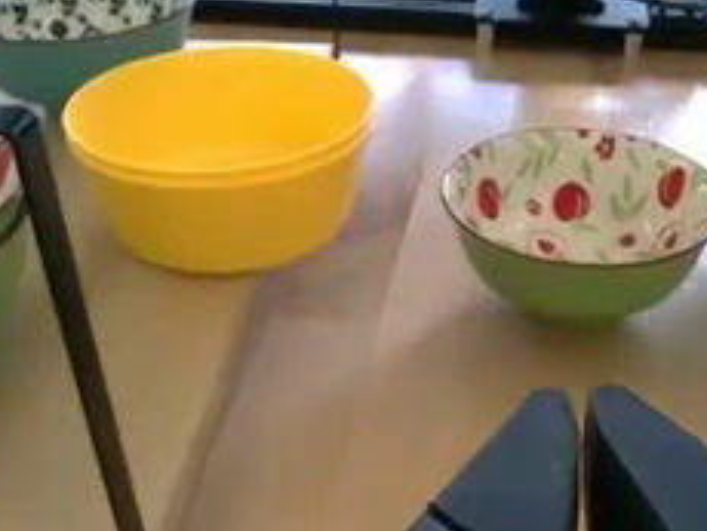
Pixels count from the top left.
<question>Teleop here, how wide is the yellow mini bowl at 216,133 so I can set the jaws (cm)? Answer in a sentence.</question>
<answer>It measures about 9.9 cm.</answer>
